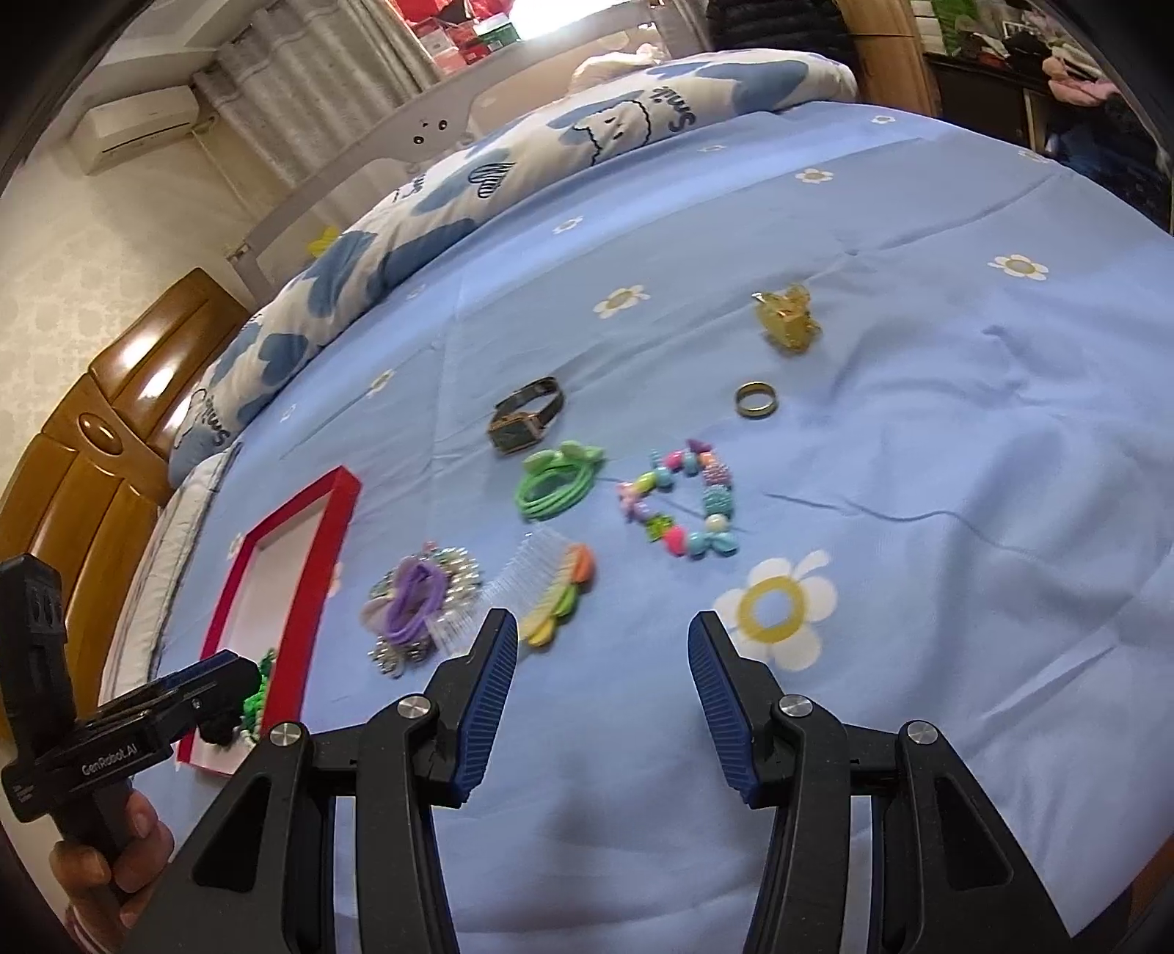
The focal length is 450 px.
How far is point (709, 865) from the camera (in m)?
0.109
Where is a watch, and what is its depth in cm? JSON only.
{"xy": [529, 423], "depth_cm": 29.5}
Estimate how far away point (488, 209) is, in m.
0.730
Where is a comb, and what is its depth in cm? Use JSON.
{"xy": [547, 588], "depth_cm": 21.5}
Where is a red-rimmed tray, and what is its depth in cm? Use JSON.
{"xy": [338, 514], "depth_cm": 35.0}
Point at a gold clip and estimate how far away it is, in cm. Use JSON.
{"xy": [786, 320], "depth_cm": 23.0}
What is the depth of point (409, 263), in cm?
77.9
